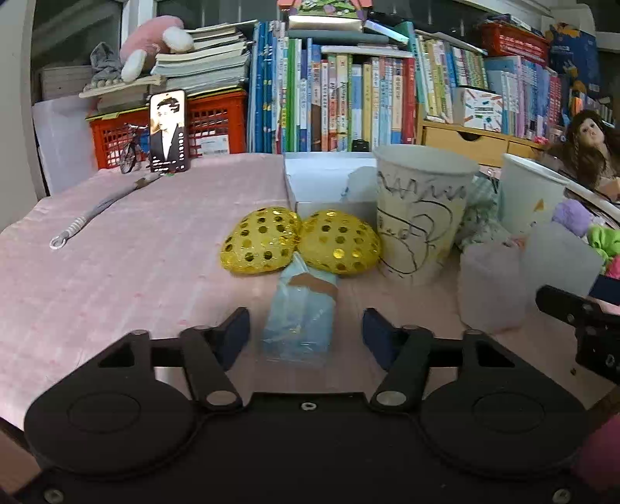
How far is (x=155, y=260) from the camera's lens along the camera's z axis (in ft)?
0.73

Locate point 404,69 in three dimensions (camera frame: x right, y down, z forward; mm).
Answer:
(208, -378, 519)

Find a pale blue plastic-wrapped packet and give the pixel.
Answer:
[300,317]

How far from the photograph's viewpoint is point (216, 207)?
0.32 meters

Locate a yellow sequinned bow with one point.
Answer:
[300, 242]

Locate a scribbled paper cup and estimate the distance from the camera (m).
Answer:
[420, 216], 0.168 m

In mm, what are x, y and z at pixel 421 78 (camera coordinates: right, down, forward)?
(259, -378, 544)

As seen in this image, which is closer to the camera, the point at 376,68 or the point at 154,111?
the point at 154,111

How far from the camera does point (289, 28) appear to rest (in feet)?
1.57

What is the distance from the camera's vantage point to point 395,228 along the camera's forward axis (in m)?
0.18

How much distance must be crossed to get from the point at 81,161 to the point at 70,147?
0.05m

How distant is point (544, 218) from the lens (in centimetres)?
19.3

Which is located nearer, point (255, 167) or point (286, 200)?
point (286, 200)

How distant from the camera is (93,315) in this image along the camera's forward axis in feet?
0.52

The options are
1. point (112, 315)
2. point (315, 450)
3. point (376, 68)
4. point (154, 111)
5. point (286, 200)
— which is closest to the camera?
point (315, 450)

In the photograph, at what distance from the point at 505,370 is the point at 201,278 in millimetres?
194

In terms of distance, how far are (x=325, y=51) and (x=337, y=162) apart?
0.28m

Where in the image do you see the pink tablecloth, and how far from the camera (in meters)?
[116,271], 0.206 meters

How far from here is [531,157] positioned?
55.3 centimetres

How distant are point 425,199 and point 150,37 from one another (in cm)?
61.6

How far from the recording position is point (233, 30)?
452 millimetres
